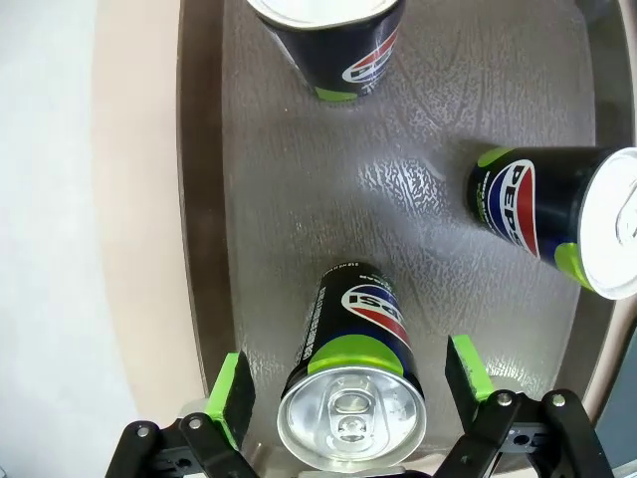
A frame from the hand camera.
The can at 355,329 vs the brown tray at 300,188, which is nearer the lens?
That's the can.
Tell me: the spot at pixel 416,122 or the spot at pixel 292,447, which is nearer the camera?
The spot at pixel 292,447 is the nearer one.
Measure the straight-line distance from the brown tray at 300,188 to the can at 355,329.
~10.6 cm
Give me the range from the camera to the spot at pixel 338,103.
It's about 19.8 cm away.
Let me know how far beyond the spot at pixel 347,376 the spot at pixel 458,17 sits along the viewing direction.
6.9 cm.
